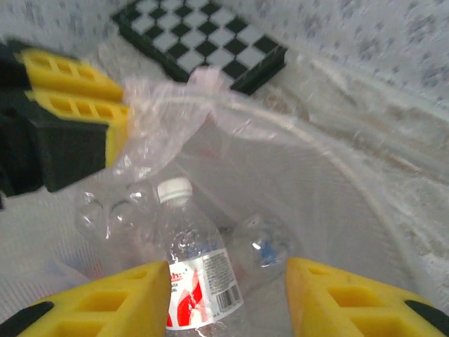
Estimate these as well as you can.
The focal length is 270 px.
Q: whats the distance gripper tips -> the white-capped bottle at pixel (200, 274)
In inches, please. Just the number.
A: 5.2
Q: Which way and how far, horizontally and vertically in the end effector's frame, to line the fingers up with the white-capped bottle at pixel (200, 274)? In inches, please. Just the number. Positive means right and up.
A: -0.8, -3.7
